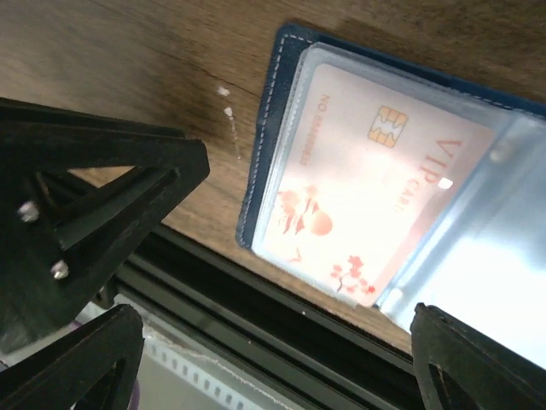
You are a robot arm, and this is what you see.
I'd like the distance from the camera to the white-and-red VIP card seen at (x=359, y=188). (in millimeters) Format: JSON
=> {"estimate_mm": 116}
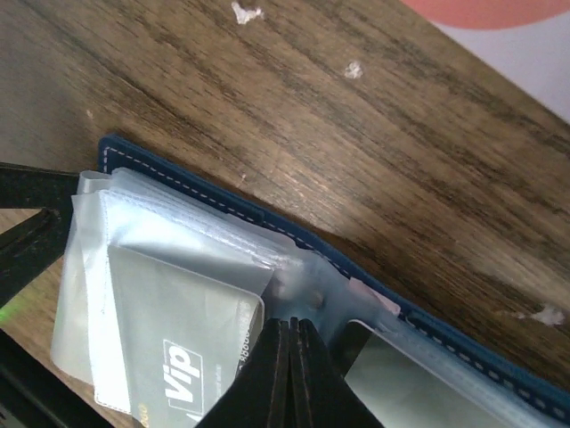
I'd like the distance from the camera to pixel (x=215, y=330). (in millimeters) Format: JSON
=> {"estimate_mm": 94}
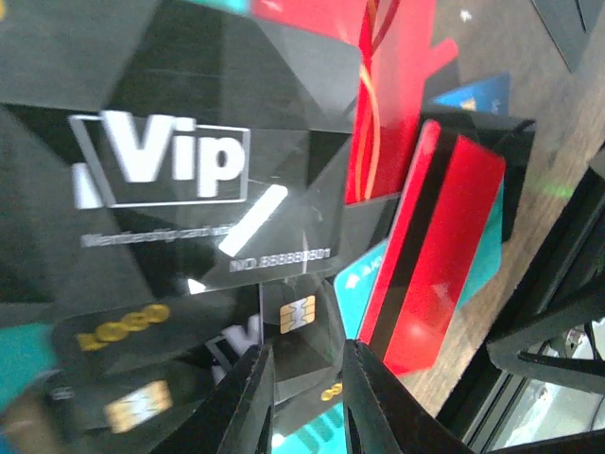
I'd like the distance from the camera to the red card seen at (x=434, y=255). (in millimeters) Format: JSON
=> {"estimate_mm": 131}
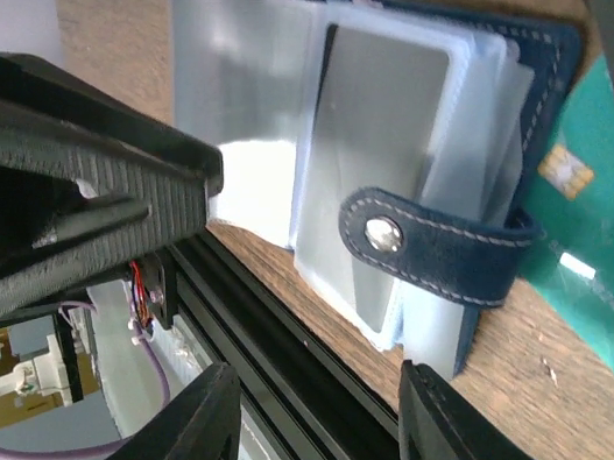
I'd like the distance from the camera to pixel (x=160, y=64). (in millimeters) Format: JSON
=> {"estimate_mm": 294}
